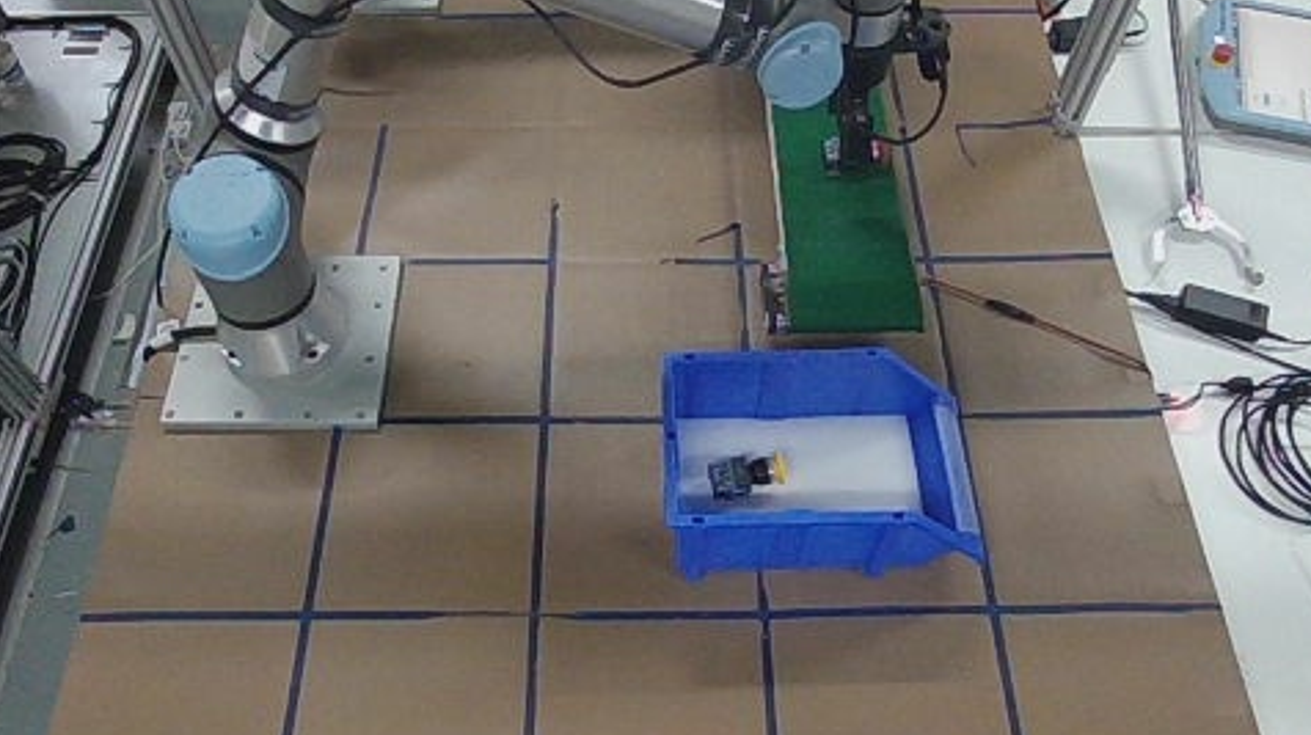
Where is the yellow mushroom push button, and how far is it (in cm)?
(731, 477), 108.1 cm
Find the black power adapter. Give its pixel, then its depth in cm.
(1202, 306), 132.5 cm
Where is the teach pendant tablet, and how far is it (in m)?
(1262, 70), 1.523 m
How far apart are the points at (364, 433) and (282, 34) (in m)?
0.427
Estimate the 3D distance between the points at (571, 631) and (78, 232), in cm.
175.0
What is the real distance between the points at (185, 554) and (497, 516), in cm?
33.6
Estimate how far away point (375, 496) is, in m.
1.133
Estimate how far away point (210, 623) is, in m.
1.059
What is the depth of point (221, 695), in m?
1.023
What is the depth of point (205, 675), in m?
1.032
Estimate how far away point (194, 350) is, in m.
1.208
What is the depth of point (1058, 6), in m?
1.617
